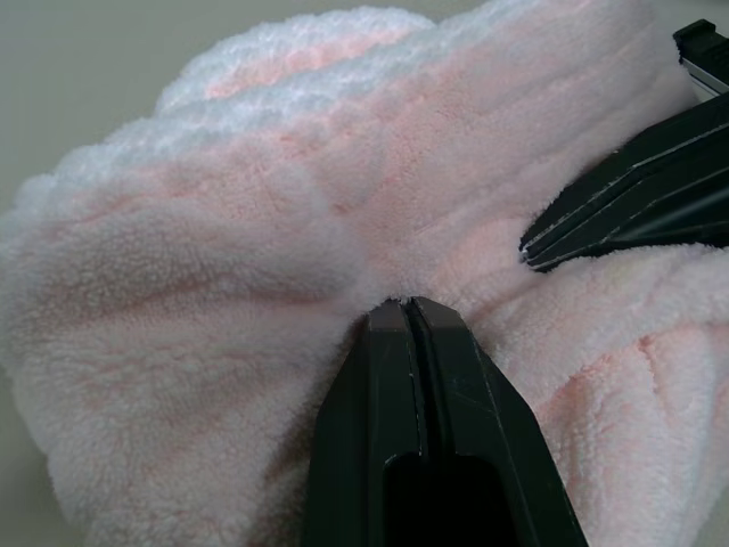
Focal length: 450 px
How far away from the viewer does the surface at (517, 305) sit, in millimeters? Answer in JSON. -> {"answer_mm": 95}
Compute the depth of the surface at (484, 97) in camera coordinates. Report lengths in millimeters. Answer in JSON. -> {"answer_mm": 101}
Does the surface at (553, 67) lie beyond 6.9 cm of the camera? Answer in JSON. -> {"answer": true}
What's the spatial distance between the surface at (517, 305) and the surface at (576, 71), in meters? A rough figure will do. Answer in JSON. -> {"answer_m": 0.06}
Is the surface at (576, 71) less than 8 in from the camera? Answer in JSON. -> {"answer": true}
